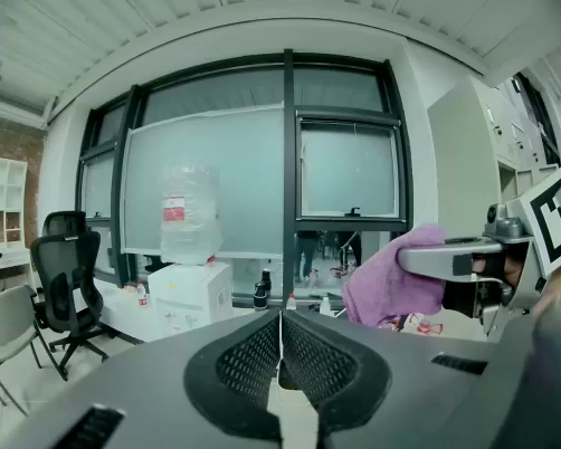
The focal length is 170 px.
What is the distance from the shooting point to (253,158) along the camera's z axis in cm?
122.6

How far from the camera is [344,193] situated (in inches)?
46.69

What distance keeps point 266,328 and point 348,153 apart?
4.419ft

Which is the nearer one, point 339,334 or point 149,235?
point 339,334

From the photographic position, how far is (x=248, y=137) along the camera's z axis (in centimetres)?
122.4

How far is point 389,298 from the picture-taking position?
0.155 metres

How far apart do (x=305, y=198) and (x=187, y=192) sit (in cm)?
79.4

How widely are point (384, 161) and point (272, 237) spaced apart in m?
1.065

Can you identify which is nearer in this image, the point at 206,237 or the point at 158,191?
the point at 206,237

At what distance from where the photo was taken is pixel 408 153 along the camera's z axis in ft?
3.499

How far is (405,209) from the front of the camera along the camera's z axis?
43.93 inches

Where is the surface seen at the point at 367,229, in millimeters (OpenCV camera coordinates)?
(614, 33, 1123)

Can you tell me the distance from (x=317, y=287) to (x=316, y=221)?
58.9cm

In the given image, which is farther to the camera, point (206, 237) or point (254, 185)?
point (254, 185)

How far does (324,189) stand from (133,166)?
1782mm

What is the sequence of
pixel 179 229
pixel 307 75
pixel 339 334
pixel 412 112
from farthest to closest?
pixel 307 75 → pixel 412 112 → pixel 179 229 → pixel 339 334

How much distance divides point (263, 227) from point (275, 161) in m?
0.501

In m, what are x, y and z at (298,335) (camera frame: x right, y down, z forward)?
(0.011, 0.063, 0.085)

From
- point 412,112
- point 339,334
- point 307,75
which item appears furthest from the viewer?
point 307,75

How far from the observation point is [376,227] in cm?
112.0

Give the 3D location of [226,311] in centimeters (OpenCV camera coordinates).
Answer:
(-27.9, 44.7, 78.7)

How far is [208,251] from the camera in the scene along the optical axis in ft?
2.289

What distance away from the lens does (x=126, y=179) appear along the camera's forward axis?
4.267 feet
